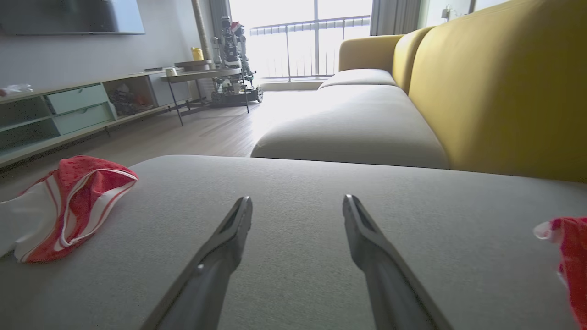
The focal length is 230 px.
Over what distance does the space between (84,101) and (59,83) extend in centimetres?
40.3

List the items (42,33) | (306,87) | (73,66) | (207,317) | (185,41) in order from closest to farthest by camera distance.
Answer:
(207,317) < (42,33) < (73,66) < (185,41) < (306,87)

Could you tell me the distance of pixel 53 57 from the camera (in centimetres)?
180.4

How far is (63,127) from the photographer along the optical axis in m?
1.673

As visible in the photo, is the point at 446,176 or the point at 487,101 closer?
the point at 446,176

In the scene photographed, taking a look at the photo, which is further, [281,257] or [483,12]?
[483,12]

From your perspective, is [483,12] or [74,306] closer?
[74,306]

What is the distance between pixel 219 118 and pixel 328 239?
7.833 ft

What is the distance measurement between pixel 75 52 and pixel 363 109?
102.05 inches

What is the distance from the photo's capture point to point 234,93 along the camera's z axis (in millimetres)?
2960

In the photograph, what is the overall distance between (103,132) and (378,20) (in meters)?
3.513

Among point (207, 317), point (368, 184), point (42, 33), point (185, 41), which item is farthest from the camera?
point (185, 41)

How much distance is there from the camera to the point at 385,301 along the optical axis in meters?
0.064

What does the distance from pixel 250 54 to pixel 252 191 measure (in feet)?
10.218

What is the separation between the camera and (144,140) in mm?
1952

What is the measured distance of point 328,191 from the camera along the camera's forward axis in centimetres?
35.1

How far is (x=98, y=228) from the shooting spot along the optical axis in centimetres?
31.6

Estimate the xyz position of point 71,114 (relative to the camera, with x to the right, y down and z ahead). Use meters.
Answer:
(-1.734, -0.393, 1.715)

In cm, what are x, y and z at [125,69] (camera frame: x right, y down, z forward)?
(-179.0, -101.7, 238.4)

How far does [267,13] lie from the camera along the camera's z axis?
137.44 inches

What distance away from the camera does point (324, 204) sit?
322 millimetres

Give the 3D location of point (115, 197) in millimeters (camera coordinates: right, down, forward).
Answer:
(-270, 50, 342)

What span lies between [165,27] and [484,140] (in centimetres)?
343.9
